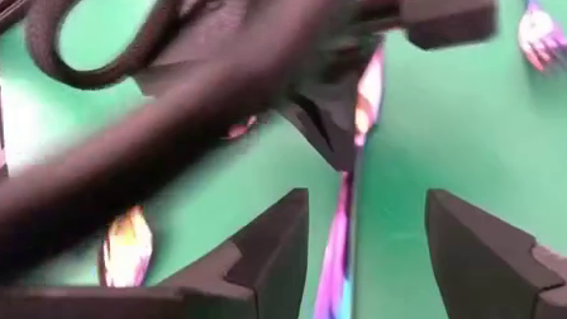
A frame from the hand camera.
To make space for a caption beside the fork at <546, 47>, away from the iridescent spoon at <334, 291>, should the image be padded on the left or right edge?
right
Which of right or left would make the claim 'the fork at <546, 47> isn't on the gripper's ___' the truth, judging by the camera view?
left
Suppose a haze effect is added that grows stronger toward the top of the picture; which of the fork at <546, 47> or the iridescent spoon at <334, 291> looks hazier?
the fork
